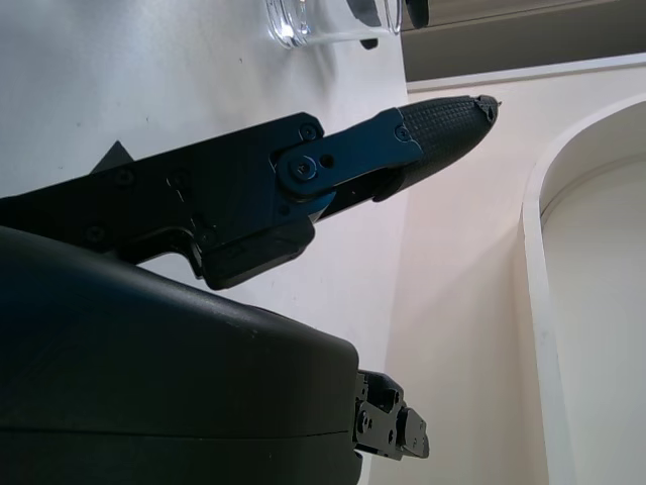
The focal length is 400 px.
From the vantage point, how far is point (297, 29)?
269mm

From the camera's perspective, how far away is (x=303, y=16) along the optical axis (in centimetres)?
26.2

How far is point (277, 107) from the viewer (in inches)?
10.68

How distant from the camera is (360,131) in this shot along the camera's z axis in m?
0.091
